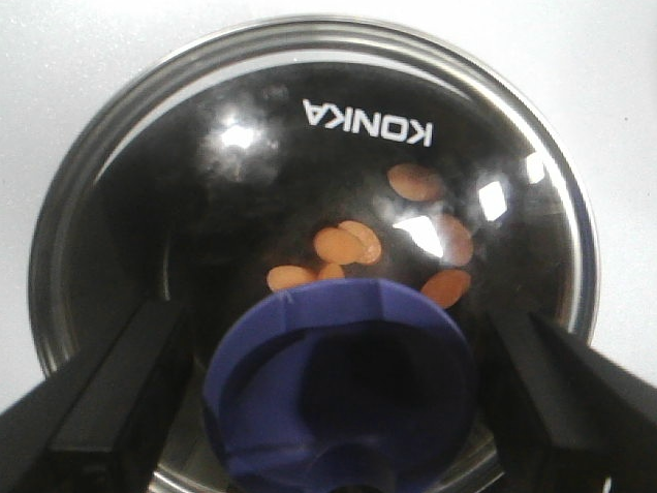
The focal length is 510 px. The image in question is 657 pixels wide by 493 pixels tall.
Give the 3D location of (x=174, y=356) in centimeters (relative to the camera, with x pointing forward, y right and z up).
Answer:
(9.7, -2.9, -2.1)

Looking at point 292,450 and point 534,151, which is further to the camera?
point 534,151

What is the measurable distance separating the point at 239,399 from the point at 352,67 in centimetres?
11.0

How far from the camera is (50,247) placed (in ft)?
0.497

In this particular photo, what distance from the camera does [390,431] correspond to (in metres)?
0.104

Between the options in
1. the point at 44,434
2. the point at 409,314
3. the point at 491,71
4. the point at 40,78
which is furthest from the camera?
the point at 40,78

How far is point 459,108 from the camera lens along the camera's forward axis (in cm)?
16.2

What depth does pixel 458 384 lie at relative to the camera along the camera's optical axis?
0.338 feet

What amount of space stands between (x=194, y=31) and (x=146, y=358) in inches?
7.27

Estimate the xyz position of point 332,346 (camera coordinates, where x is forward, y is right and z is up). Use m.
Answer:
(0.101, 0.001, -0.020)

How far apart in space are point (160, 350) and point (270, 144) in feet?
0.424

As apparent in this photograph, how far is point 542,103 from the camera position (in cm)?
24.2

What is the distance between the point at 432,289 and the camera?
0.791 ft

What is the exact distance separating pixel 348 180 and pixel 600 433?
16.0cm

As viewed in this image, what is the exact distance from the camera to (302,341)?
10.0 centimetres

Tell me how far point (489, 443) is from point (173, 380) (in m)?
0.120

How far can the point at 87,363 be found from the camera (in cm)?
8.6

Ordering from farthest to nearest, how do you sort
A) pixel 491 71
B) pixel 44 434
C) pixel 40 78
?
pixel 40 78 → pixel 491 71 → pixel 44 434

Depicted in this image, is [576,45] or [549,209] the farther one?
[576,45]

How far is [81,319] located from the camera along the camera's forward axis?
157 mm

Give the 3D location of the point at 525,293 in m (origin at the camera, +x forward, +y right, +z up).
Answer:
(0.190, 0.073, -0.017)

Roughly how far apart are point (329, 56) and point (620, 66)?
0.165 metres
